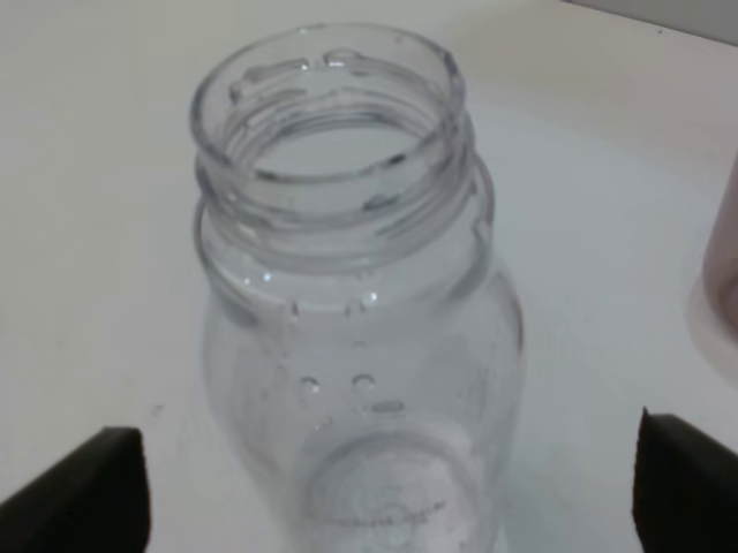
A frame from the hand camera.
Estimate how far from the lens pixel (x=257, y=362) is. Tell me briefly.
Around 27.1cm.
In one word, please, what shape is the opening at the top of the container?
Round
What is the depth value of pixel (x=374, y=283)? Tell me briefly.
Approximately 29.4cm.
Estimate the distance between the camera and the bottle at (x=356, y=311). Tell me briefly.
Depth: 28.3cm.
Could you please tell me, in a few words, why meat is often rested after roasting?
To help it keep its juices
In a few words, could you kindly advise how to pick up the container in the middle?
Grip its sides gently, keeping it upright
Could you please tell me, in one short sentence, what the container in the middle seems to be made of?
It seems to be made of clear glass or clear plastic.
